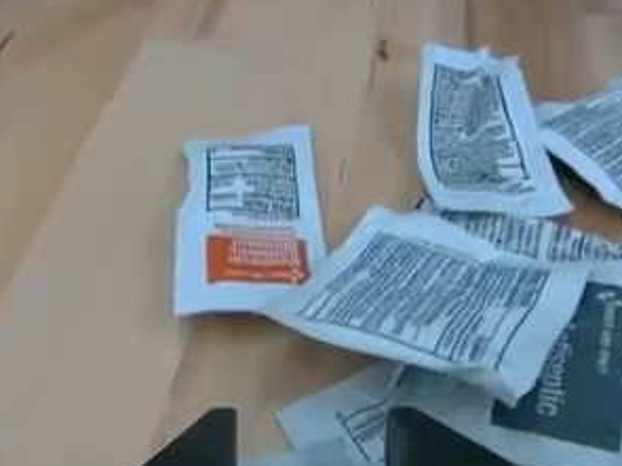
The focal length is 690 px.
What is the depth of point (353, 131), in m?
0.177
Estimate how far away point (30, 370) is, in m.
0.136
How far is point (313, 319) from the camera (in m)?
0.126
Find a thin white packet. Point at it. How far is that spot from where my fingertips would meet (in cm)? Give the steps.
Where the fingertips would meet: at (316, 443), depth ≈ 11.0 cm
Thin white packet: at (420, 298), depth ≈ 12.7 cm
Ahead = object depth - fingertip depth = 12.7 - 11.0 = 1.7 cm
Right of the fingertips ≈ 2.1 cm
Down from the fingertips ≈ -2.4 cm
Distance = √(ahead² + right² + down²) = √(1.7² + 2.1² + (-2.4)²) = 3.6 cm
